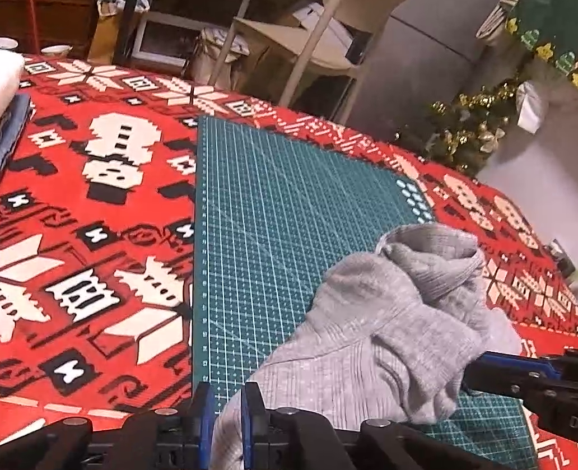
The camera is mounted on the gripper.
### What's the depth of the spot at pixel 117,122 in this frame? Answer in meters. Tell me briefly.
0.38 m or so.

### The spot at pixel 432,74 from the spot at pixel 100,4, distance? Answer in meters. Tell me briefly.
My estimate is 1.43 m.

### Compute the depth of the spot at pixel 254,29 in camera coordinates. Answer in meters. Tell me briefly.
Estimated at 1.16 m.

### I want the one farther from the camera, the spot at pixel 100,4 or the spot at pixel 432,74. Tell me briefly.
I'd go with the spot at pixel 432,74.

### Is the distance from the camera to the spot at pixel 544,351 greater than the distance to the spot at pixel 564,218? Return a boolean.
False

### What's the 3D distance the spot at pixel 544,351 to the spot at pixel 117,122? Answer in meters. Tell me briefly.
Around 0.53 m.

